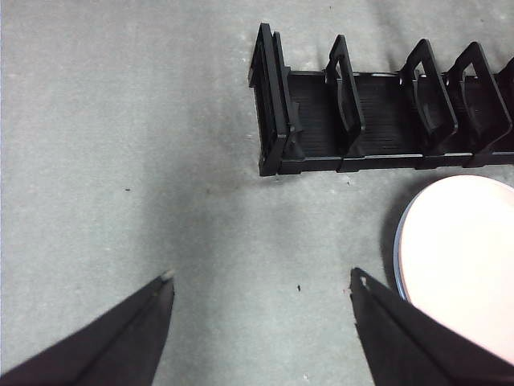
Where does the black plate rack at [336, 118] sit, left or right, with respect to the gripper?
right
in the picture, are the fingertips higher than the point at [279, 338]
yes
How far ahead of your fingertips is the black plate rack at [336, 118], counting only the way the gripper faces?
29.8 centimetres
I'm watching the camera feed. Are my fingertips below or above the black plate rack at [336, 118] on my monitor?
below
